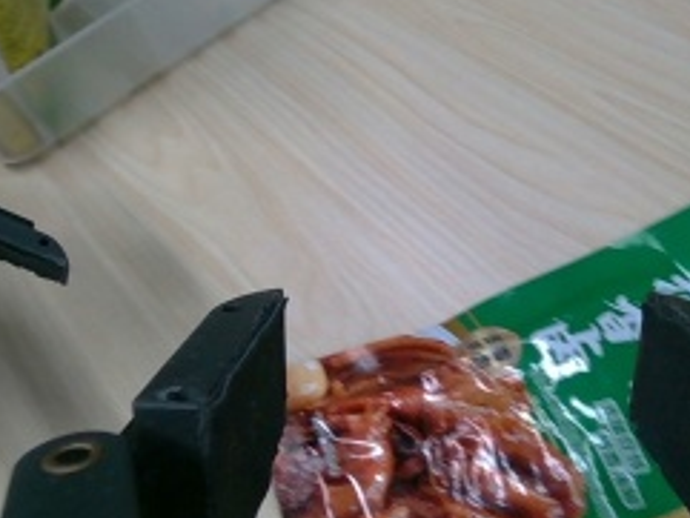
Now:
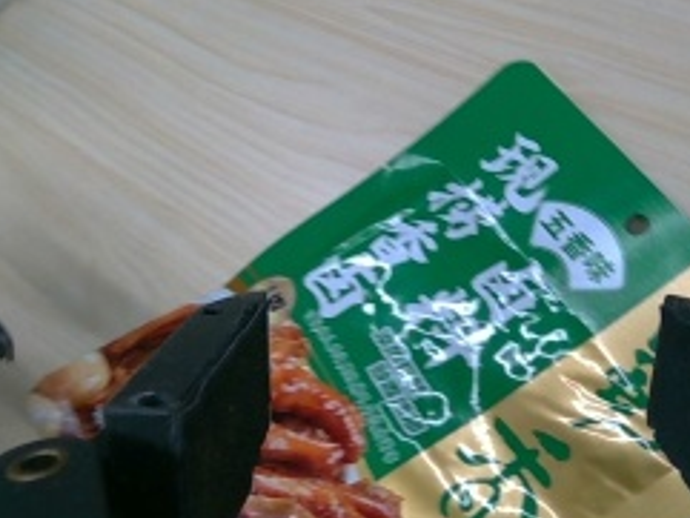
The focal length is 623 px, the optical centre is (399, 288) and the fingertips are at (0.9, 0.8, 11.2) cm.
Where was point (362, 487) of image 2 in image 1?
out of view
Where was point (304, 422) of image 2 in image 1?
[524, 472]
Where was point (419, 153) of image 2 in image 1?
[647, 240]
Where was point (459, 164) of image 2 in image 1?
[686, 259]
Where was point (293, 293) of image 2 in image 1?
[519, 347]
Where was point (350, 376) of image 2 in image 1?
[573, 439]
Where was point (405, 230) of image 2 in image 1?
[630, 310]
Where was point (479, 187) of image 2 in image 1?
out of view
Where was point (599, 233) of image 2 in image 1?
out of view
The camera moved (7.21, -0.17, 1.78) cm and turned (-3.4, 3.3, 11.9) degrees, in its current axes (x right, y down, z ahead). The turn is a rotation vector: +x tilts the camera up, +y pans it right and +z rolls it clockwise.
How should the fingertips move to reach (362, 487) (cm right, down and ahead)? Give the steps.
Match in image 1: out of view, so can't triangulate
Depth by eye ≈ 18.9 cm
Right of the camera = (x - centre x) · depth / focal length = (362 - 399) · 18.9 / 623 = -1.1 cm
Down from the camera = (y - centre y) · depth / focal length = (487 - 288) · 18.9 / 623 = 6.0 cm
From the fingertips = (right, down, depth) - fingertips = (-1.1, 6.0, 18.9) - (0.9, 0.8, 11.2) = (-2.0, 5.2, 7.7) cm
Between the fingers? no
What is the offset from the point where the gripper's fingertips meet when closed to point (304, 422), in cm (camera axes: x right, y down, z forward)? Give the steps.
Match in image 1: (524, 472)
Lens distortion: small
Without the rotation = (524, 472) rotated by (3.4, -3.3, -11.9) degrees = (516, 406)
Parallax in x = 516 - 304 = 212 px
Pixels from centre = 516 - 399 = 117 px
Depth = (focal length · move right - pixels from centre · move ahead) / parallax = (623 · 7.21 - 117 · 1.78) / 212 = (4491.83 - 208.26) / 212 = 4283.57 / 212 = 20.2 cm
Right of the camera = (x - centre x) · depth / focal length = (304 - 399) · 20.2 / 623 = -3.1 cm
Down from the camera = (y - centre y) · depth / focal length = (422 - 288) · 20.2 / 623 = 4.3 cm
From the fingertips = (right, down, depth) - fingertips = (-3.1, 4.3, 20.2) - (0.9, 0.8, 11.2) = (-4.0, 3.5, 9.0) cm
Between the fingers? no
